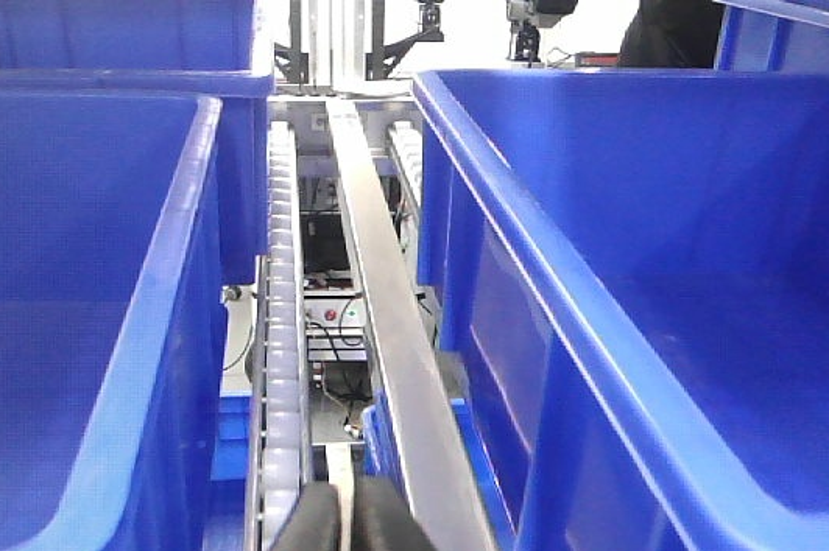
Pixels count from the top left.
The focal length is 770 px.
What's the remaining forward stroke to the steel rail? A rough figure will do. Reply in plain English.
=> I'd say 34 cm.
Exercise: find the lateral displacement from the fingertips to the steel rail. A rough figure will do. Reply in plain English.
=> Maybe 3 cm right.
